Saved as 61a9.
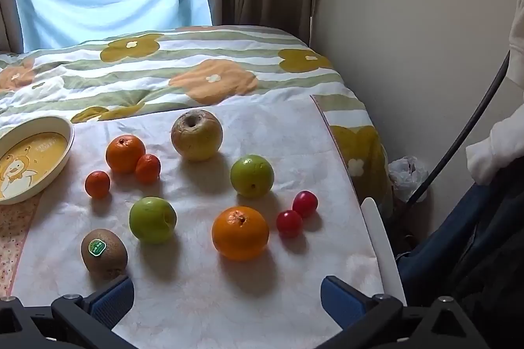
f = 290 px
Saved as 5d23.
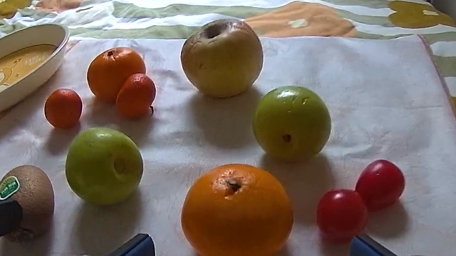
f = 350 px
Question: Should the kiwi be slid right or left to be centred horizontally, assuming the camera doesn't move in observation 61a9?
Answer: Right

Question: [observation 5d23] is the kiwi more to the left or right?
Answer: Left

